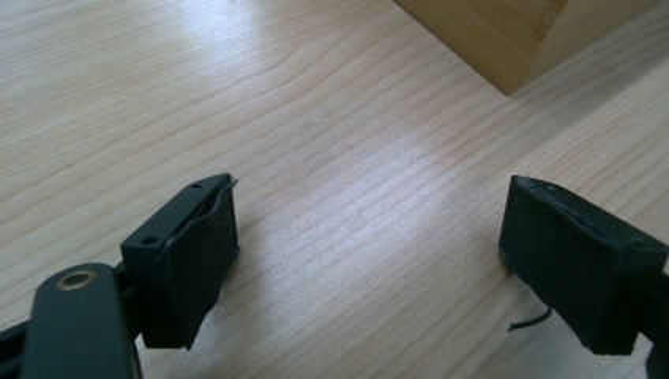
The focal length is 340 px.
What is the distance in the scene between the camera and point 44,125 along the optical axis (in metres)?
0.121

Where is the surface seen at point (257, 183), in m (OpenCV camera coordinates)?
(-0.024, -0.002, 0.111)

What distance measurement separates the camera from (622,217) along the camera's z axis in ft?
0.345

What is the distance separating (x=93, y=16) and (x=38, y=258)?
108mm

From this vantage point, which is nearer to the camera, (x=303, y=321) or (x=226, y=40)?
(x=303, y=321)

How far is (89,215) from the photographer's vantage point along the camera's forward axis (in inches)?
4.16

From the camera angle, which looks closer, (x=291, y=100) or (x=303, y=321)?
(x=303, y=321)

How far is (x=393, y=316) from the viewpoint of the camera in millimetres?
92

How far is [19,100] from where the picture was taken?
0.126 m

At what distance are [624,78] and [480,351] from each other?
0.391 ft

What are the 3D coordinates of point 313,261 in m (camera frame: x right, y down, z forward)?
(-0.006, 0.021, 0.099)

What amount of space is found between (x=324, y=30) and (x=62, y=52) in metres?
0.107

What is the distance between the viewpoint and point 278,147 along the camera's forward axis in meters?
0.117

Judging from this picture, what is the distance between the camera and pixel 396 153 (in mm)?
115

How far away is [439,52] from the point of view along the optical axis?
137mm

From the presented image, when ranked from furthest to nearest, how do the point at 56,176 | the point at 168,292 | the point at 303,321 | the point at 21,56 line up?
1. the point at 21,56
2. the point at 56,176
3. the point at 303,321
4. the point at 168,292

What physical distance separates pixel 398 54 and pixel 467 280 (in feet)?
0.295

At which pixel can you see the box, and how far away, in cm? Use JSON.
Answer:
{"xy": [505, 37], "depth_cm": 11.4}
